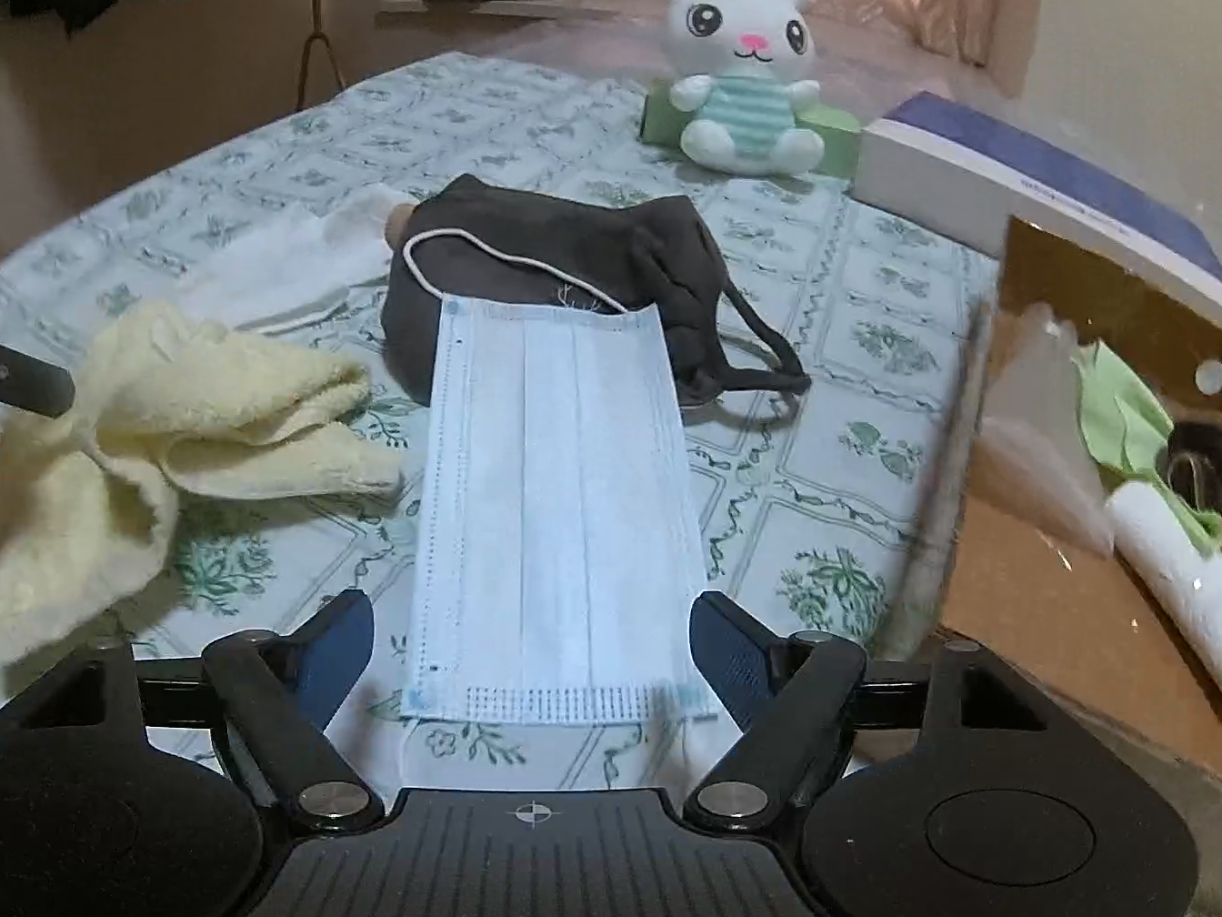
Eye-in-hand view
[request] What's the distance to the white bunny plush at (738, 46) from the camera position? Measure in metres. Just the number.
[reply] 0.425
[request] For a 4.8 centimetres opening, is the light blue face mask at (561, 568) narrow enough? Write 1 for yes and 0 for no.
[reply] 0
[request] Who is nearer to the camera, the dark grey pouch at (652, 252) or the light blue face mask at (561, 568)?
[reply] light blue face mask
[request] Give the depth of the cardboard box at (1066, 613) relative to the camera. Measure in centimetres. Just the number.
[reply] 19.6
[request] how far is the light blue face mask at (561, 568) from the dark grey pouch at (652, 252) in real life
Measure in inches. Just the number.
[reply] 5.8
